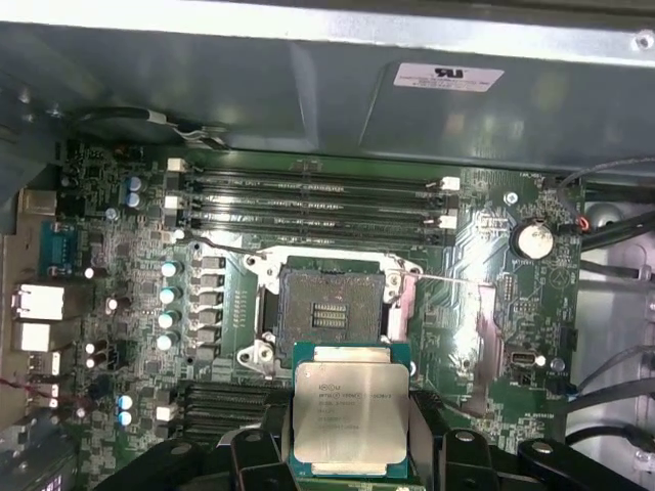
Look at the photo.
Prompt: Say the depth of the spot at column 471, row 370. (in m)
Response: About 0.238 m

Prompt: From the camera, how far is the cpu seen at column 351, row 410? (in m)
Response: About 0.146 m

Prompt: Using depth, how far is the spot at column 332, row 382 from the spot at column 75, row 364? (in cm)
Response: About 17.3 cm

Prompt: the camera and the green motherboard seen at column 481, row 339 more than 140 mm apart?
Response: Yes

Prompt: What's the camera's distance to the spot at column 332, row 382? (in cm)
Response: About 14.7 cm

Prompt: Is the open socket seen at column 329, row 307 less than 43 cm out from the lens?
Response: Yes

